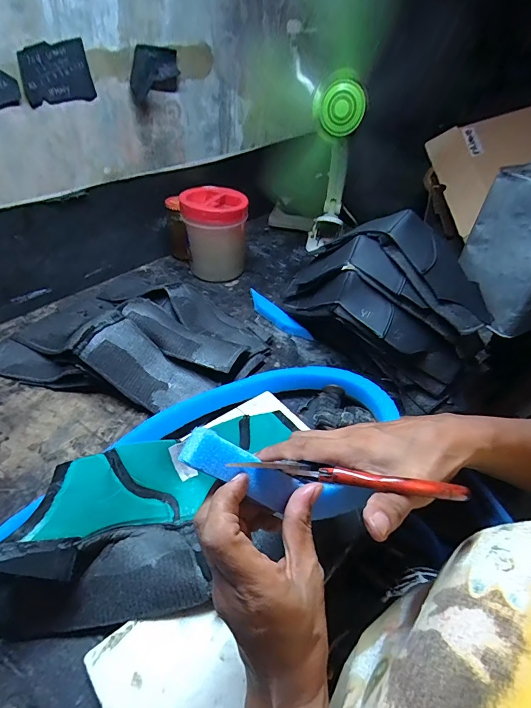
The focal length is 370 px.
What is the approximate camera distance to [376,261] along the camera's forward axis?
0.488 metres

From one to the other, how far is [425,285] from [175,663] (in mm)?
463

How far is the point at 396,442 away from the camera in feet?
0.834

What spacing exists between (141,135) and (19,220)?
0.871 feet

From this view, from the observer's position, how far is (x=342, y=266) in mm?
500

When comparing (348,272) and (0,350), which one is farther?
(0,350)

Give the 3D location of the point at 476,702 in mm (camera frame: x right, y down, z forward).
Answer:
(98, 162, 155)

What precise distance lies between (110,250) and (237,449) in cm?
65.4

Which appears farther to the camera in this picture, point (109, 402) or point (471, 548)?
point (109, 402)

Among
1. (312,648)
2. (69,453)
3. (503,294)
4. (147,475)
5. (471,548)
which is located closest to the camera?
(312,648)

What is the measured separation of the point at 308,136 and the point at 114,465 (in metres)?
0.801

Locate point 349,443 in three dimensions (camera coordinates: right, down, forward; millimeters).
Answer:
(61, 66, 260)

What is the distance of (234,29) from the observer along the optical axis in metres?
0.722

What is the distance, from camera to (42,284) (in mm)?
677

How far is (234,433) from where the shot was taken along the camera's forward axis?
1.238ft

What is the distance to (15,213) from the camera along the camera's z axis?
23.04 inches

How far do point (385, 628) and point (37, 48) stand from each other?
0.788 meters

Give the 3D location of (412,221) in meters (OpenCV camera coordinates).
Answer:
(0.189, -0.167, 0.484)

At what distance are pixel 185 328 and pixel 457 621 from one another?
46.4cm

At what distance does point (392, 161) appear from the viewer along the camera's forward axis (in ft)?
2.510

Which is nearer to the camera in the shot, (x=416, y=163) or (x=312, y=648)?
(x=312, y=648)

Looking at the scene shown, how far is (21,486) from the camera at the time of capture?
0.398m

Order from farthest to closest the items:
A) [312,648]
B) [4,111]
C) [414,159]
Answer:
[414,159] → [4,111] → [312,648]
